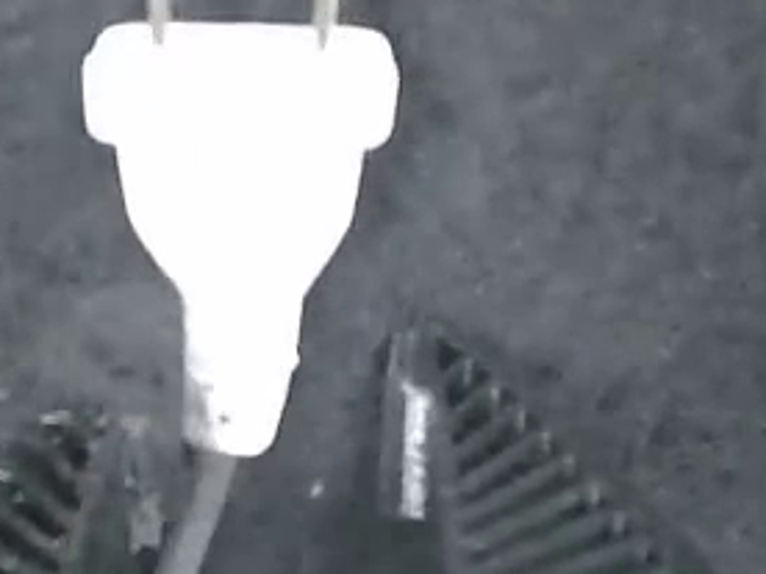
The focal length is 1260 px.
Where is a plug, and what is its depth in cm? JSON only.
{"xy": [240, 164], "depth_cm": 10.7}
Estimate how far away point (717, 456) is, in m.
0.125
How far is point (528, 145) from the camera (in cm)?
11.4
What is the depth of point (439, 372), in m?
0.116
